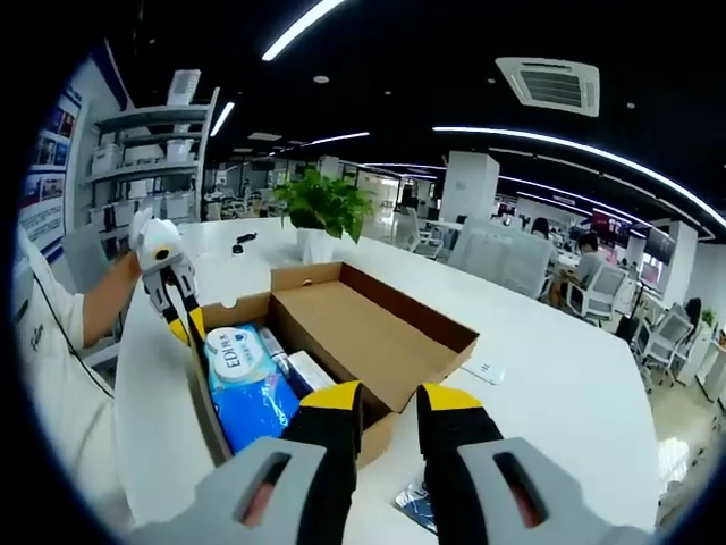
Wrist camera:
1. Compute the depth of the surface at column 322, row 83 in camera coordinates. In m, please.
2.5 m
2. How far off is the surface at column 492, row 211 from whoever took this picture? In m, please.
5.2 m
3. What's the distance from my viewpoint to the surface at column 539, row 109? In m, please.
1.9 m
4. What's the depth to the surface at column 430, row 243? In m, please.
3.4 m
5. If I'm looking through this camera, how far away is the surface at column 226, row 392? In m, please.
0.2 m
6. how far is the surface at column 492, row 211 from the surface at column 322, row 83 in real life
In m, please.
4.6 m
